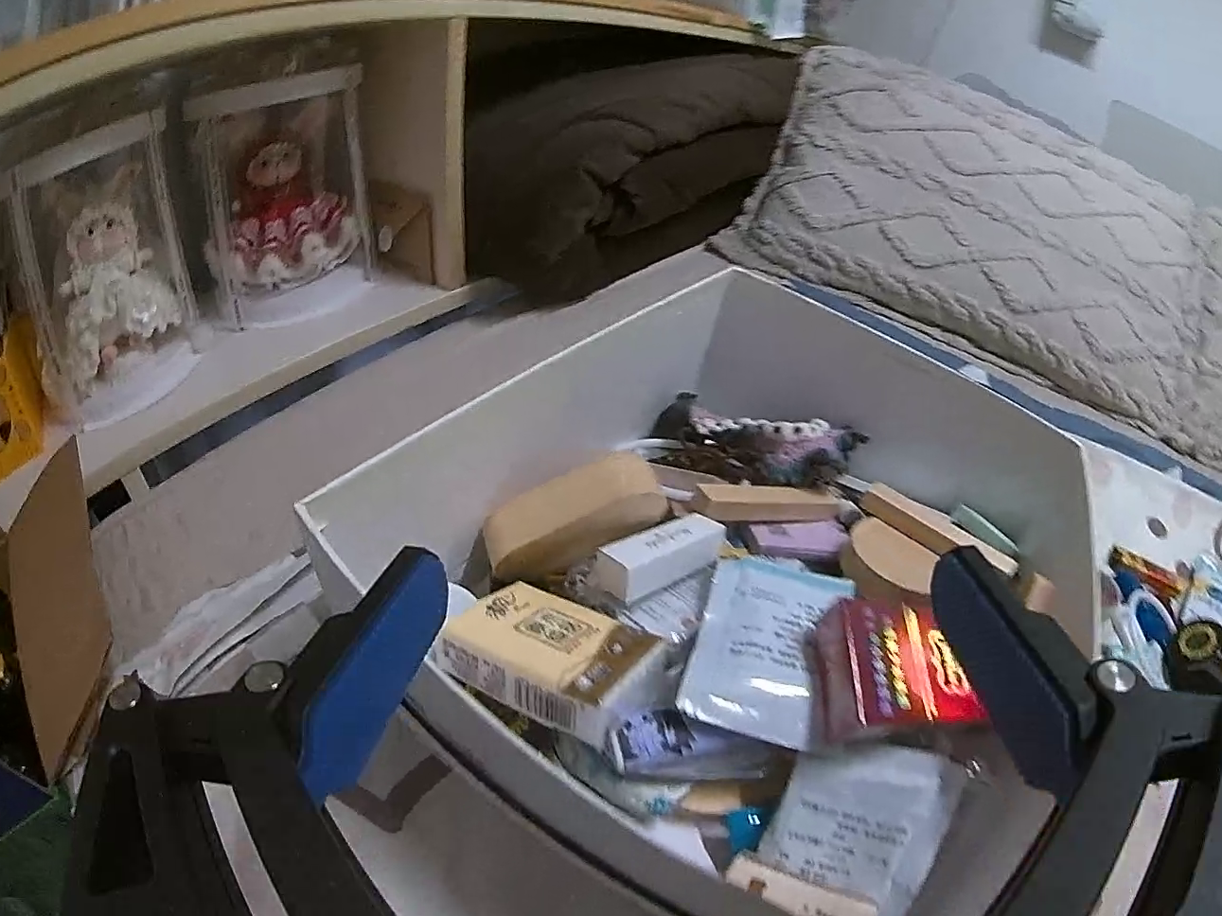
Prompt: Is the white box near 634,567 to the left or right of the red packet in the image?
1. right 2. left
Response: 2. left

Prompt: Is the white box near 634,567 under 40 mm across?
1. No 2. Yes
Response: 2. Yes

